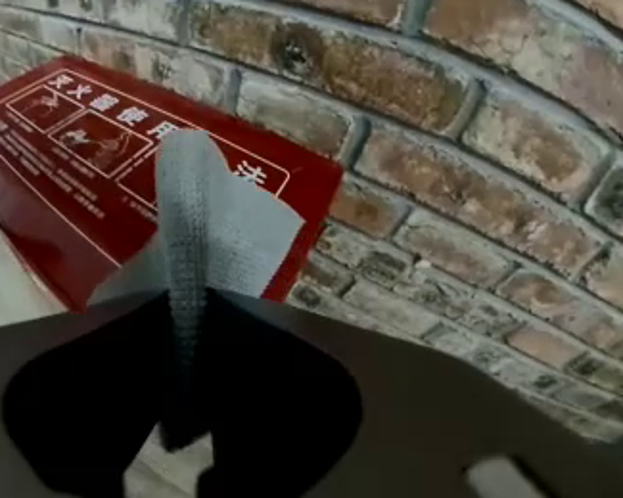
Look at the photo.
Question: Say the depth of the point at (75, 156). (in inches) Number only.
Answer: 6

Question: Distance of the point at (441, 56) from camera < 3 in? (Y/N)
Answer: N

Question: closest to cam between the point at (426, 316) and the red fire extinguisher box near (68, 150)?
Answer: red fire extinguisher box near (68, 150)

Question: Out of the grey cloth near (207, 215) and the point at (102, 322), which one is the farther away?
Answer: grey cloth near (207, 215)

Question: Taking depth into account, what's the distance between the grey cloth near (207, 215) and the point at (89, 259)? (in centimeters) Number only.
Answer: 9

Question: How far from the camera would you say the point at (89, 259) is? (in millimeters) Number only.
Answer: 128

